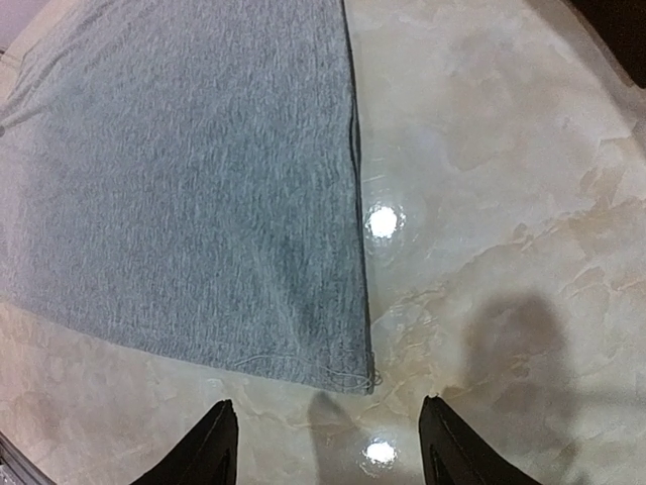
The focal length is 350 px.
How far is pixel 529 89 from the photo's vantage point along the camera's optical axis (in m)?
0.121

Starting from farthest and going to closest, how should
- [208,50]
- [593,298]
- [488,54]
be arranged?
[208,50] > [488,54] > [593,298]

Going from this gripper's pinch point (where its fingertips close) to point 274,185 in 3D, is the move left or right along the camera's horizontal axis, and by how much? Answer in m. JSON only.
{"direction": "left", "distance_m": 0.024}

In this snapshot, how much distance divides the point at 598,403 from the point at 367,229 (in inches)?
4.83

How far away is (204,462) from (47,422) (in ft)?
0.947

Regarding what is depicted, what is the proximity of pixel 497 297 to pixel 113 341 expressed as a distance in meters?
0.210

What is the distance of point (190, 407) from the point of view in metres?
0.157

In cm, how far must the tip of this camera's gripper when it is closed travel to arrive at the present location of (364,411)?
4.2

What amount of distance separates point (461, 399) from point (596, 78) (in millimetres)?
152

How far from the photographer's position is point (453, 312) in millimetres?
123

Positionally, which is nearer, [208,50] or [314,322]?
[314,322]

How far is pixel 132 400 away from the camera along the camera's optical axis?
172mm

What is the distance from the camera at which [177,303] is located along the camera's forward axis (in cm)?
16.5

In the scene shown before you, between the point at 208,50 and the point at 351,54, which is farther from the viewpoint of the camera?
the point at 208,50

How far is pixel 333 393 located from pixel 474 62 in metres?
0.157

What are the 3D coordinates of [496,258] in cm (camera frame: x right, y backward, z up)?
(6.5, -12.0, -0.6)

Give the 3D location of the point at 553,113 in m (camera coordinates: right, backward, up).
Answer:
(0.097, -0.117, 0.054)

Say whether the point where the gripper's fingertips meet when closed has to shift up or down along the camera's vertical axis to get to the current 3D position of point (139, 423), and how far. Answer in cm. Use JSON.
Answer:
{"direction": "down", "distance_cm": 5.8}

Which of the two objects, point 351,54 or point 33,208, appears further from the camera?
point 33,208

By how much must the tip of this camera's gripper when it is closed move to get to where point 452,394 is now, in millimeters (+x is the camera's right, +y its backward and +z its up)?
(49, -25, -7)

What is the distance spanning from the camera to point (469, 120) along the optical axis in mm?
129

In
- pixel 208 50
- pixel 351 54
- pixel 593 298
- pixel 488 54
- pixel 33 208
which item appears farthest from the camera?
pixel 33 208

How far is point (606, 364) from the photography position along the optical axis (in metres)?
0.099

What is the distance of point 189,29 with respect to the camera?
19.4cm

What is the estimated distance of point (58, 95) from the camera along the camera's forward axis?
0.259 metres

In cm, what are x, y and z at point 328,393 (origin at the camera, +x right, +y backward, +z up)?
(0.2, -13.5, -6.4)

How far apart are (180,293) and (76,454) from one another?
0.198 metres
